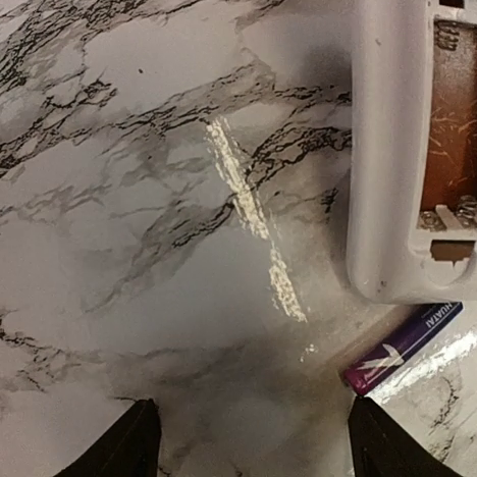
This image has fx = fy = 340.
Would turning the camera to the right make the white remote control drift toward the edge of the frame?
No.
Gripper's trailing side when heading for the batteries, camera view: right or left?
Left.
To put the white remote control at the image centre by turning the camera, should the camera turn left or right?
Right.
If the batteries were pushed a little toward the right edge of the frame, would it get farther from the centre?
Yes.
